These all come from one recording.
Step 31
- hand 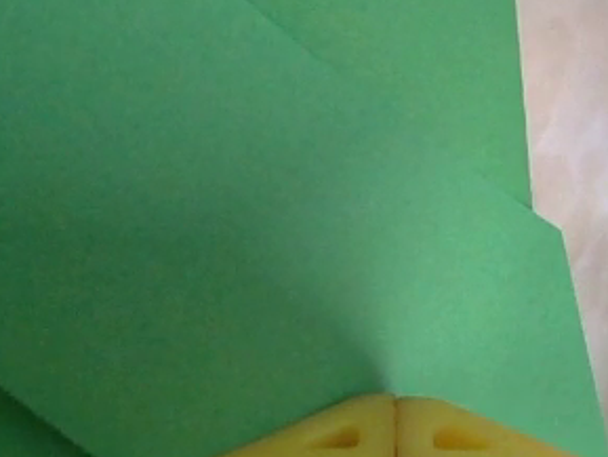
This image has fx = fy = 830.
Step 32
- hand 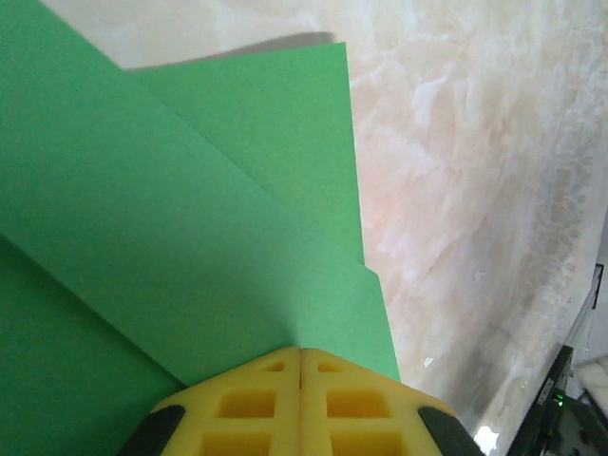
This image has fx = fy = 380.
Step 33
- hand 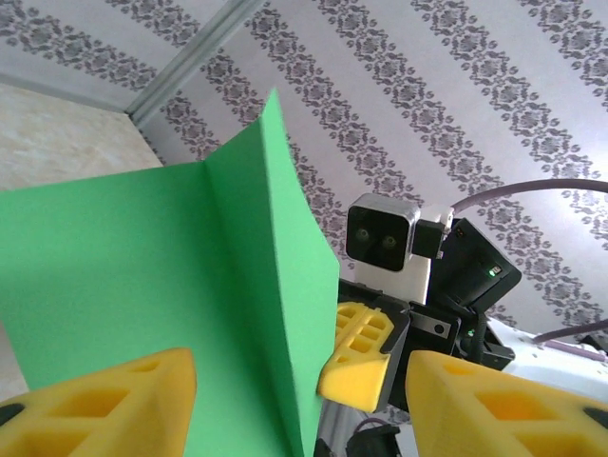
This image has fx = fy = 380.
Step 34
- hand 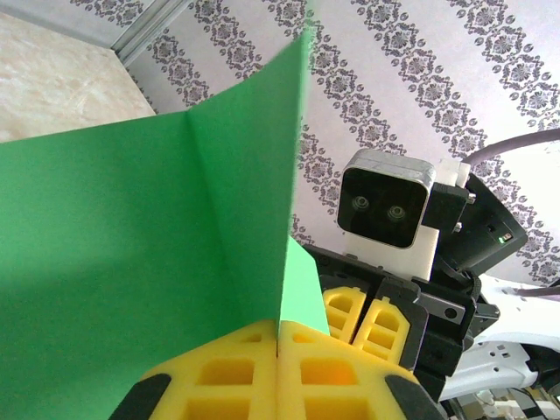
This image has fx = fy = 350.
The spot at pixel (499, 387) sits 41.4 centimetres from the camera.
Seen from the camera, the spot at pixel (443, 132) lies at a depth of 66.6 centimetres.
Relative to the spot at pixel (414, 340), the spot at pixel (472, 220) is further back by 8.1 centimetres.
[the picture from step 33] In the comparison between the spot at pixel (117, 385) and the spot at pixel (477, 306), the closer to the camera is the spot at pixel (117, 385).
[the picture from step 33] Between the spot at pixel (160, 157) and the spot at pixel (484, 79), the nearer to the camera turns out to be the spot at pixel (484, 79).
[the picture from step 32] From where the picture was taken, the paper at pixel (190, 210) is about 6.5 centimetres away.
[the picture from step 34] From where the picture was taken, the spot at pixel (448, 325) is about 18.5 centimetres away.
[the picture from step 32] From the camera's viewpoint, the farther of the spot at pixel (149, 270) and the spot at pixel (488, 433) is the spot at pixel (488, 433).
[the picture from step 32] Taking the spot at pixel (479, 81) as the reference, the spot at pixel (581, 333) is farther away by 40.3 centimetres.
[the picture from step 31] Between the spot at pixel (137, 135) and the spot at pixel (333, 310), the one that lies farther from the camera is the spot at pixel (333, 310).
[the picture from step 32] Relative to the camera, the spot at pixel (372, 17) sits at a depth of 9.2 centimetres.
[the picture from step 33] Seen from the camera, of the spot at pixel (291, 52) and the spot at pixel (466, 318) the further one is the spot at pixel (291, 52).
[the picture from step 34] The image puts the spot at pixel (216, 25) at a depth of 73.5 centimetres.
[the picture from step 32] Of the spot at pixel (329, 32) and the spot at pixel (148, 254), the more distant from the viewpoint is the spot at pixel (329, 32).
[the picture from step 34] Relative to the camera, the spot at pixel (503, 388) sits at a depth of 41.7 centimetres.
